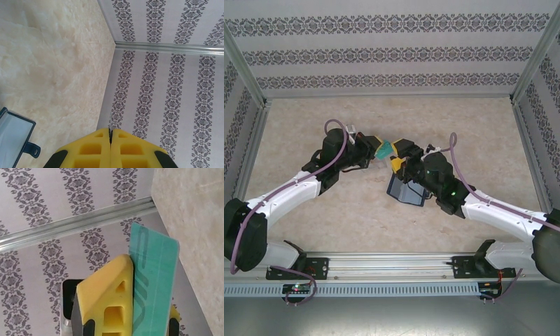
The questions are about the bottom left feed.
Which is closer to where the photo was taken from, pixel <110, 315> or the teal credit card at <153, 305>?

the teal credit card at <153, 305>

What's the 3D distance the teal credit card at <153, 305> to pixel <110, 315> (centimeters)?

3.1 centimetres

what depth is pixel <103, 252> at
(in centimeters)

81.5 centimetres

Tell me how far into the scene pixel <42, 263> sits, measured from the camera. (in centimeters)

80.3 centimetres

